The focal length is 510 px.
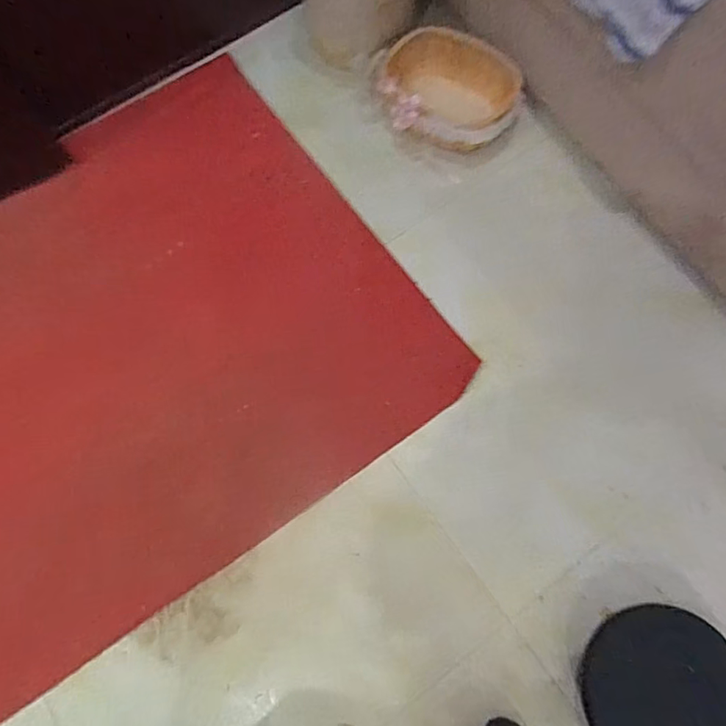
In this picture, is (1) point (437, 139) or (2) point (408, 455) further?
(1) point (437, 139)

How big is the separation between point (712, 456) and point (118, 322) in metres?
1.334

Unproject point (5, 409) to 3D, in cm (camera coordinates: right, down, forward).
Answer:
(-82.6, 10.8, 117.2)

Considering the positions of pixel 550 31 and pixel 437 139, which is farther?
pixel 437 139

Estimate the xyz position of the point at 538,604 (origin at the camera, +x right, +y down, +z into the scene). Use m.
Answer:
(0.336, 0.462, 0.971)

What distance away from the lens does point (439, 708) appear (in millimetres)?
926

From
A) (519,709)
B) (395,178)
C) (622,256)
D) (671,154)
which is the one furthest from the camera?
(395,178)

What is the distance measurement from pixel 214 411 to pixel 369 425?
35.3 centimetres

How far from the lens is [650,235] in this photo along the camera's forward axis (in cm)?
113.6

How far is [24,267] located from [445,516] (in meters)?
1.156

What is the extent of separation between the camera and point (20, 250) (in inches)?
49.24

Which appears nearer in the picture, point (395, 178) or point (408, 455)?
point (408, 455)

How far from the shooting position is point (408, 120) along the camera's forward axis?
46.61 inches

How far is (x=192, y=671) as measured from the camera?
3.125 ft

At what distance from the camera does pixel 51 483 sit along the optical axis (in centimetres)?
112.9

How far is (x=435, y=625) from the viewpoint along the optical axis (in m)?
0.974

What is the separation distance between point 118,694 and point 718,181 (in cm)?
148.6

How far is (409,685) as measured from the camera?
37.01 inches

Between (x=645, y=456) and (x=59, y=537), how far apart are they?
1.242 metres

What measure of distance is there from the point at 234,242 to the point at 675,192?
978 mm

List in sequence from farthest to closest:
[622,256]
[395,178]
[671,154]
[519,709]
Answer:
[395,178] > [622,256] > [671,154] > [519,709]

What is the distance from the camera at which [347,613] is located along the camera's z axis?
975 mm

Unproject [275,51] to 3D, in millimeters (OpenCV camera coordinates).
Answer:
(-231, -825, 1344)
